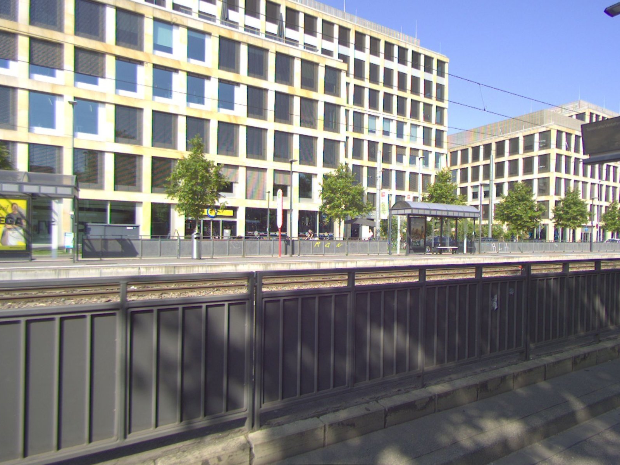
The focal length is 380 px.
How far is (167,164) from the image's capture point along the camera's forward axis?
33694mm

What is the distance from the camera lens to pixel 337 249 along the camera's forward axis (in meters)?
20.3

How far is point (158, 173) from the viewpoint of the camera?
3330 cm

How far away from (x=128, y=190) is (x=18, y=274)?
2291 centimetres

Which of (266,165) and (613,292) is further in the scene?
(266,165)

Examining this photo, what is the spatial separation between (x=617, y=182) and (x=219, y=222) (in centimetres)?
7724

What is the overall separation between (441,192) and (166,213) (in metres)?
27.9

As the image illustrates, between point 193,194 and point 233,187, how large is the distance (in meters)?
8.16

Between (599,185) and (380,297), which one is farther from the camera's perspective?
(599,185)

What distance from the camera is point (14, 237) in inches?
551

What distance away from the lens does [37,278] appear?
10807 mm

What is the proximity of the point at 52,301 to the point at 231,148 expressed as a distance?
96.1 ft

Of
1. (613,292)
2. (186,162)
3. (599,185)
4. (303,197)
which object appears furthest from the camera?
(599,185)

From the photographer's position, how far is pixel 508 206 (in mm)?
45169

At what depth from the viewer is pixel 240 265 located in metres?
13.4

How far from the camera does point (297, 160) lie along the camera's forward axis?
129 ft

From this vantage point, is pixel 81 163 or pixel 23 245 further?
pixel 81 163

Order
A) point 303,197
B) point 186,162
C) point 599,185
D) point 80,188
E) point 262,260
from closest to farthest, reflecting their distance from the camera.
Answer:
point 262,260, point 186,162, point 80,188, point 303,197, point 599,185

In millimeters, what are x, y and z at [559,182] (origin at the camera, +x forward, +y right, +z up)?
(61648, 41882, 7987)

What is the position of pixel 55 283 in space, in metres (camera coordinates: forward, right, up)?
(10.27, -6.57, -1.28)

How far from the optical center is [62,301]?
850cm

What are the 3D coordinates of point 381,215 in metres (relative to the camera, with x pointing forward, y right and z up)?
(43.43, 8.25, 1.91)

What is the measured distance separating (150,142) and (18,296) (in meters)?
26.7
